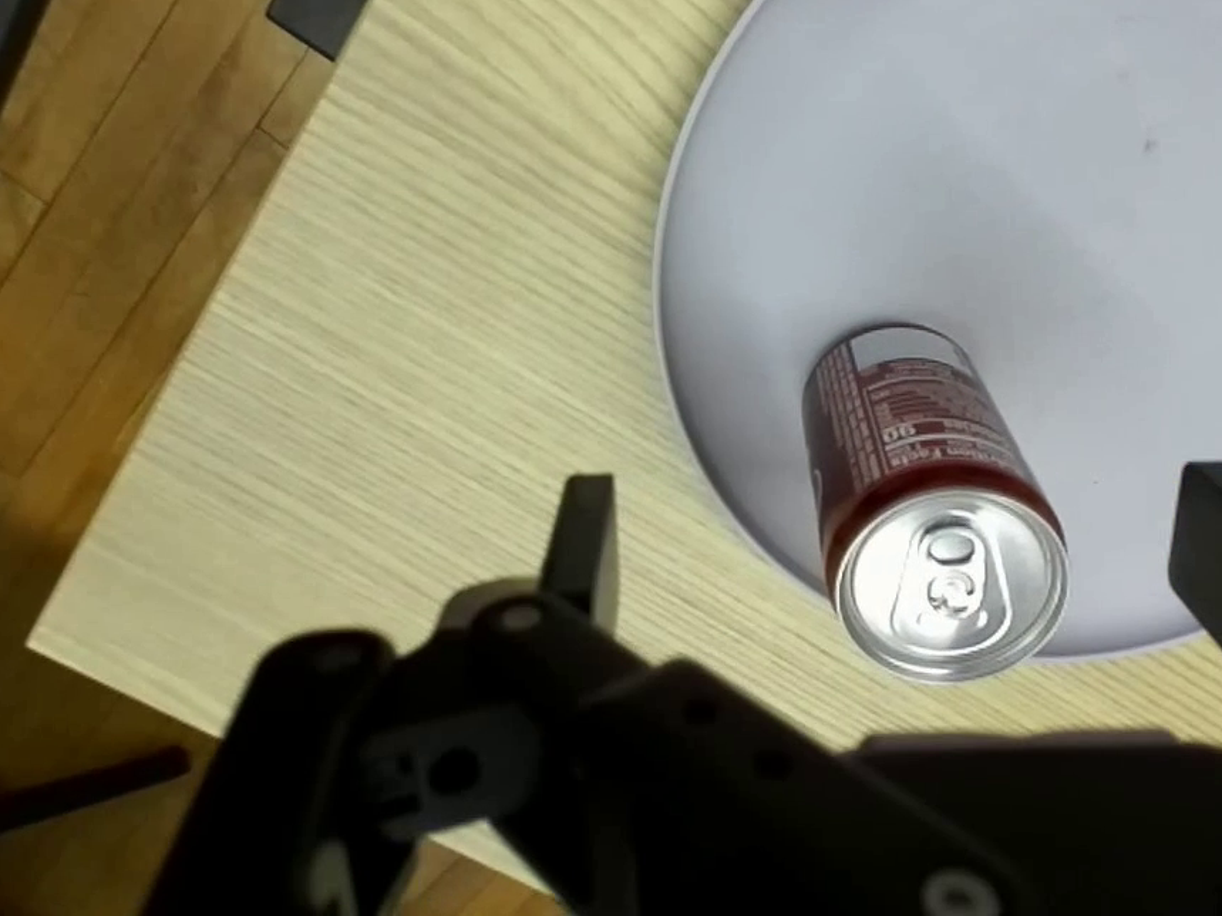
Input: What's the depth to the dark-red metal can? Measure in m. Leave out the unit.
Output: 0.231
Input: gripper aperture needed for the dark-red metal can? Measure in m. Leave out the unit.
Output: 0.053
